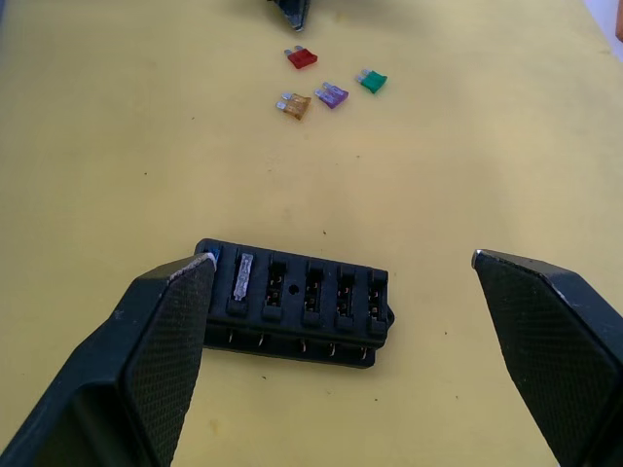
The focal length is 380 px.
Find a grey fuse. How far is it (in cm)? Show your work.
Location: (243, 275)
Endpoints: (238, 300), (248, 254)
Span in the image = sqrt((248 - 238)^2 + (300 - 254)^2) = 47 px
True span ≈ 2.1 cm
Distance from the camera = focal length * true span / span in the image = 380 * 2.1 / 47 = 17.0 cm
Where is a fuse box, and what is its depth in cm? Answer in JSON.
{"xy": [297, 300], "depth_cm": 17.0}
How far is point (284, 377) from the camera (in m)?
0.18
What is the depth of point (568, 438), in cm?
6.7
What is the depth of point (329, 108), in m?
0.25
